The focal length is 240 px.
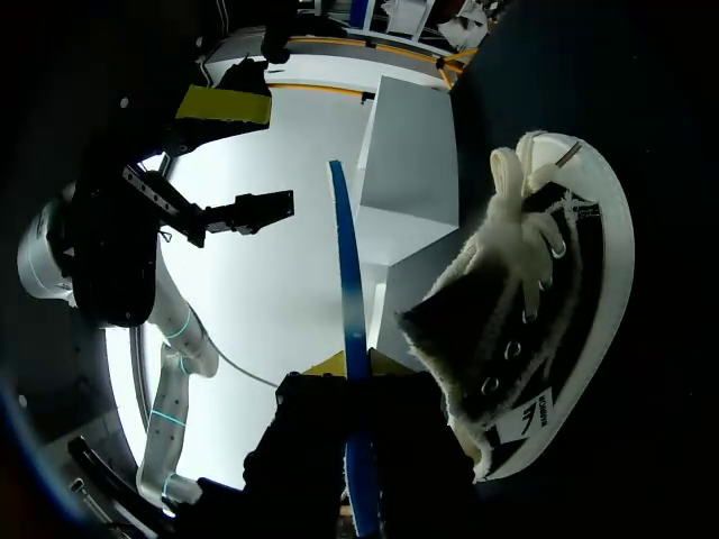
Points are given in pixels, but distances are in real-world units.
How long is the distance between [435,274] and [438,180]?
0.147 metres

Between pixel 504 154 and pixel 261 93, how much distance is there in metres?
1.424

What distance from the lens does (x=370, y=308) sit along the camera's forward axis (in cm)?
158.8

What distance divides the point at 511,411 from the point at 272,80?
2.601 metres

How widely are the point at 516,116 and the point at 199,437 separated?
2.591 metres

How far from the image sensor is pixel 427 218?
30.1cm

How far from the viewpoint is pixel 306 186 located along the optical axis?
156.7cm

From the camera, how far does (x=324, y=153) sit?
1.588 m

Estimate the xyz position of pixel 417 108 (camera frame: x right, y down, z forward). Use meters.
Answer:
(0.097, -0.270, 0.331)

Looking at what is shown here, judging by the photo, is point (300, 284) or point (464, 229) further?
point (300, 284)

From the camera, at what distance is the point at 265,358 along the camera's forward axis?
1.464m

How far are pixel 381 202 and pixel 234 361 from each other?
5.433 ft

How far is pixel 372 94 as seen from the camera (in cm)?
109.5

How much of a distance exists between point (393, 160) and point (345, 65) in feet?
6.516

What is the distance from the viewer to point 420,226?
0.328m

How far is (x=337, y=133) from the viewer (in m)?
1.603

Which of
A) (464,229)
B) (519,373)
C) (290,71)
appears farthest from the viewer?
(290,71)

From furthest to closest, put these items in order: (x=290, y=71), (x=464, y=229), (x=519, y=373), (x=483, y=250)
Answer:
(x=290, y=71), (x=464, y=229), (x=483, y=250), (x=519, y=373)

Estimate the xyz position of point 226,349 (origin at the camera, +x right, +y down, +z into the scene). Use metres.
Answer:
(-0.963, 0.595, 1.434)

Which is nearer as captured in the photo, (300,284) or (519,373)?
(519,373)

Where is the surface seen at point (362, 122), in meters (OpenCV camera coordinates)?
(0.013, -1.130, 1.621)

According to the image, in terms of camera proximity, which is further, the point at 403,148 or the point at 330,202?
the point at 330,202

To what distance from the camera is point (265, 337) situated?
1477 mm
